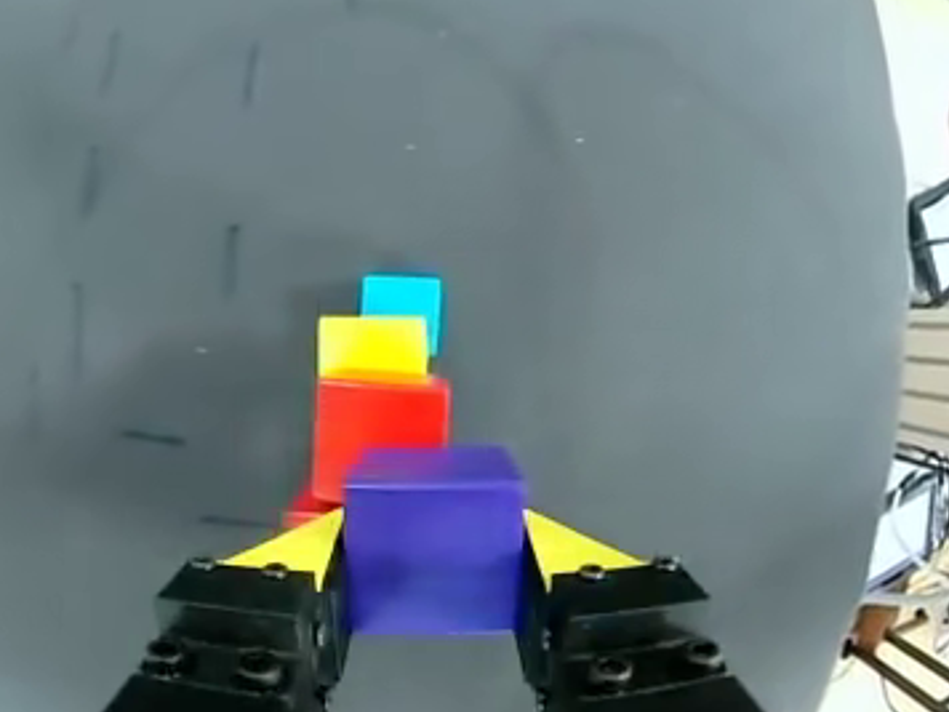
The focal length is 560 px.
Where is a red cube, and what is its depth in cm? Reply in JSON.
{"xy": [371, 412], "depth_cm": 12.8}
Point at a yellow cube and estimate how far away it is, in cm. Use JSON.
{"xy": [355, 345], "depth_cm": 15.6}
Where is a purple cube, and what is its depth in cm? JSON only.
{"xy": [433, 532], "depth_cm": 9.1}
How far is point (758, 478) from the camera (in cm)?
24.8
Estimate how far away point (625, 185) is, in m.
0.249
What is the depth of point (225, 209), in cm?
24.4
